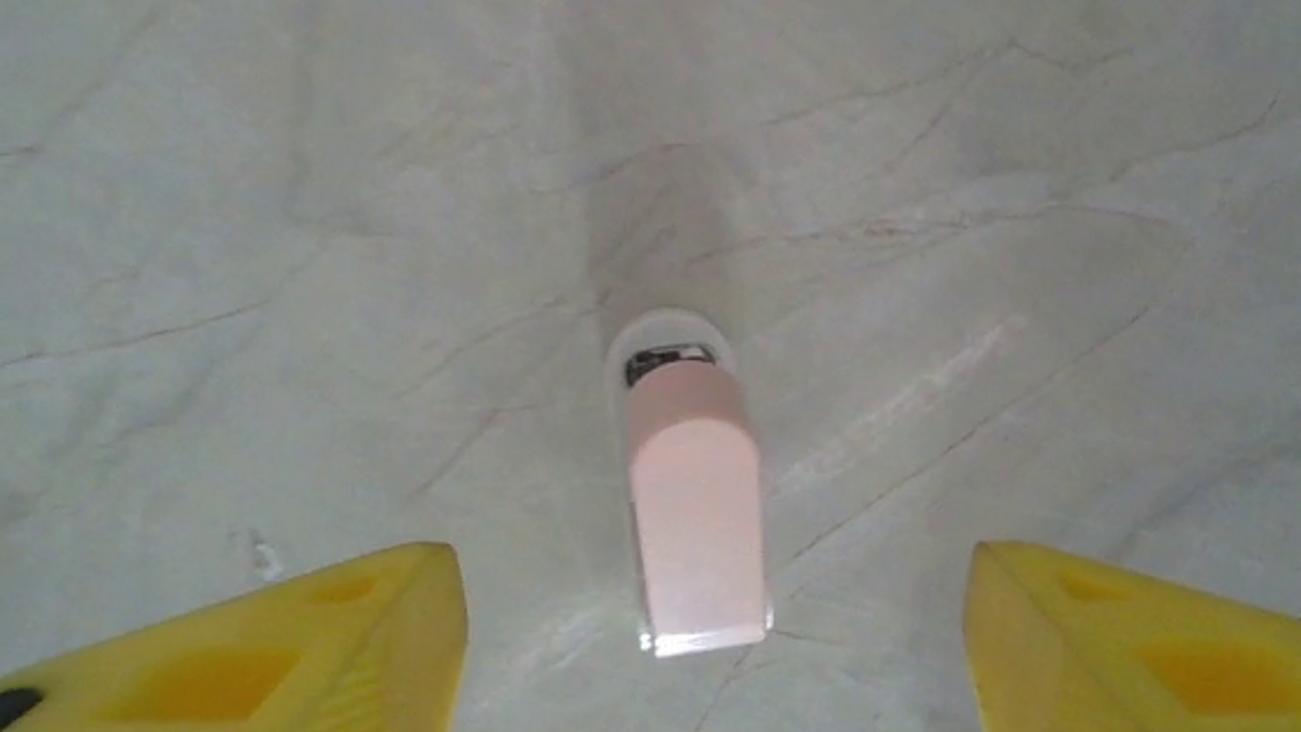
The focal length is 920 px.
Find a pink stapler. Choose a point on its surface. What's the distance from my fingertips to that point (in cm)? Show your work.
Where the fingertips would meet: at (714, 590), depth ≈ 9.3 cm
Pink stapler: at (670, 368), depth ≈ 16.0 cm
Forward = object depth - fingertip depth = 16.0 - 9.3 = 6.7 cm
Right of the fingertips ≈ -0.7 cm
Down from the fingertips ≈ -1.4 cm
Straight-line distance = √(forward² + right² + down²) = √(6.7² + (-0.7)² + (-1.4)²) = 6.9 cm
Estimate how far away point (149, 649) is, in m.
0.07
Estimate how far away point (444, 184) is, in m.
0.18
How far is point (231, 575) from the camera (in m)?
0.19
